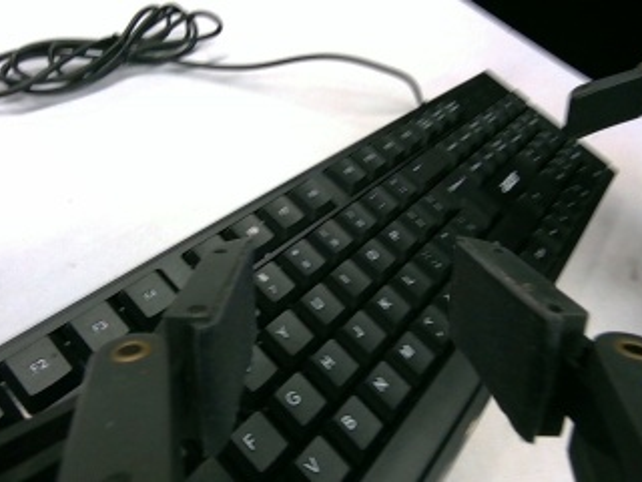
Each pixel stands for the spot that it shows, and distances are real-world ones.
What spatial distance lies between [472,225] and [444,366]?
0.084 metres

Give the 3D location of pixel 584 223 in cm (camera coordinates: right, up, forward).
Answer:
(16.4, 1.1, 26.9)

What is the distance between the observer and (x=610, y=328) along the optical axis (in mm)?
241

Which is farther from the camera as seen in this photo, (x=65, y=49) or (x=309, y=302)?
(x=65, y=49)

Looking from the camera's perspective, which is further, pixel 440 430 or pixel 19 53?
pixel 19 53

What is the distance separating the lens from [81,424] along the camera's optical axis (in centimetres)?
5.0

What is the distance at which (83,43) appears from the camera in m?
0.226

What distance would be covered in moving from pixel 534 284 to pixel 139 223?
16.2cm

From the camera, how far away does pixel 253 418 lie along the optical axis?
13.6 cm

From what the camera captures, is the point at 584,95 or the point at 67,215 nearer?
the point at 67,215

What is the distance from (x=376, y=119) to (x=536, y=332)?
0.787 ft

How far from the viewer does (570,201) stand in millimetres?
273

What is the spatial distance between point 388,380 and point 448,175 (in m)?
0.130

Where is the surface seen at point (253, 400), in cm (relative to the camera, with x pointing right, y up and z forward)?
(-2.2, -5.2, 14.2)

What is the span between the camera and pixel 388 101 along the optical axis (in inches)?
12.22

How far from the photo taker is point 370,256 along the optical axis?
190mm

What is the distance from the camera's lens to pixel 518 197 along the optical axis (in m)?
0.258

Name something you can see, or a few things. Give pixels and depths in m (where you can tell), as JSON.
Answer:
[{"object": "letter keys", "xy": [392, 235], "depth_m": 0.201}, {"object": "coiled cable", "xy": [115, 45]}]
